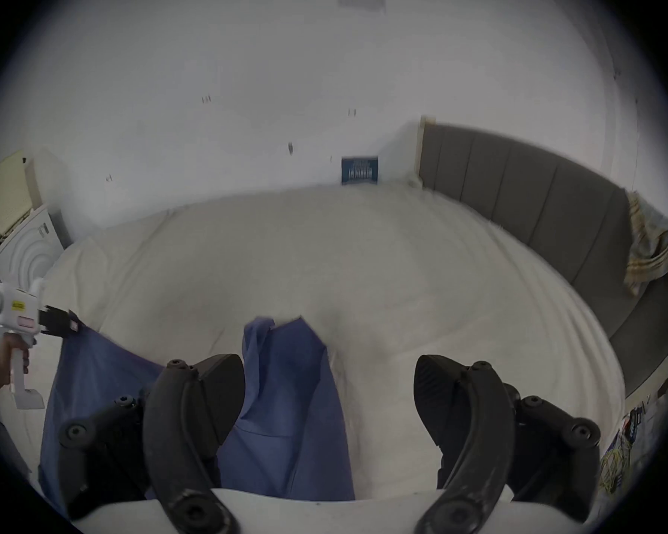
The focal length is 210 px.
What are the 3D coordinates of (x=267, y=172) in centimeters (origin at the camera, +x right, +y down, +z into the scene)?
(-29.2, -41.4, 84.3)

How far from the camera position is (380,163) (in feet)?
3.021

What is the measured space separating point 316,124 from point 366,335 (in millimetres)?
851

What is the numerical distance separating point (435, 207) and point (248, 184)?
0.766m

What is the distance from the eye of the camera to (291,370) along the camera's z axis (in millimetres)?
240

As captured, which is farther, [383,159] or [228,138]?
[383,159]

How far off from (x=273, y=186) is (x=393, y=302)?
2.575 ft

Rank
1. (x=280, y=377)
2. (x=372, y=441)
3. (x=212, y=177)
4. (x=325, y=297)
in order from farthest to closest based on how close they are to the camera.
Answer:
(x=212, y=177), (x=325, y=297), (x=280, y=377), (x=372, y=441)

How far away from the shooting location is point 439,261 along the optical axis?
41.0cm

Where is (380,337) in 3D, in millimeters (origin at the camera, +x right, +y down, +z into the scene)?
(67, 100, 288)

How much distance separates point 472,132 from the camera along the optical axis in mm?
506

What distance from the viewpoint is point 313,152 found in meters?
0.836

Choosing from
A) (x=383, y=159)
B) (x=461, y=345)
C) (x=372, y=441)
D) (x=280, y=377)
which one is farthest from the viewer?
(x=383, y=159)

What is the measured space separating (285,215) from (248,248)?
0.645ft

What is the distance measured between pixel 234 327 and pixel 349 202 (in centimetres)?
54.0

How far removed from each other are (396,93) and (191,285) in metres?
1.063

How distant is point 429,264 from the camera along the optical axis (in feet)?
1.327

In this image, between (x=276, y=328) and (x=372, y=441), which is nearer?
(x=372, y=441)

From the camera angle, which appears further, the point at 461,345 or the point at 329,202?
the point at 329,202

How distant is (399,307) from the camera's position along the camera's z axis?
1.071ft

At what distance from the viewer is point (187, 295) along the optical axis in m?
0.349

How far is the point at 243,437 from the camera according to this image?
16.7 centimetres

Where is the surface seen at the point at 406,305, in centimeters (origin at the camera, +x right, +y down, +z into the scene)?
(11.8, 6.3, 32.9)
